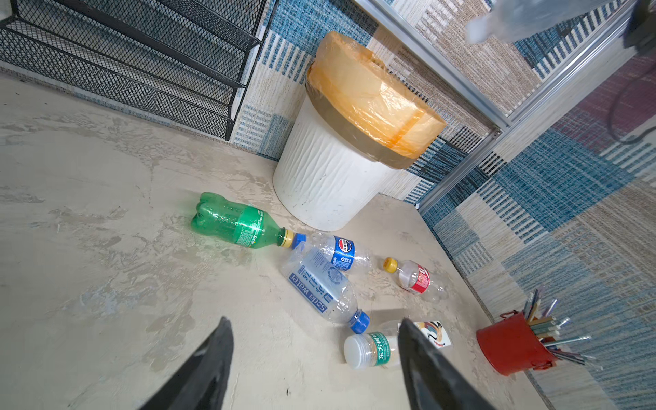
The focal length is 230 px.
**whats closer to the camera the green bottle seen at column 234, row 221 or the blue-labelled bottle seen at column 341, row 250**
the green bottle

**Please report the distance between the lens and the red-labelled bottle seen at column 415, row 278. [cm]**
approx. 50.0 cm

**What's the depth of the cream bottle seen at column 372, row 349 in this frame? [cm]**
approx. 33.0 cm

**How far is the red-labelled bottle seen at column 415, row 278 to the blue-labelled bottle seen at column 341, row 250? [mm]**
approx. 201 mm

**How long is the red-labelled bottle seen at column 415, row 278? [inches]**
approx. 6.3 in

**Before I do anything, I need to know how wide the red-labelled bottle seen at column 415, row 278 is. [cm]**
approx. 5.9 cm

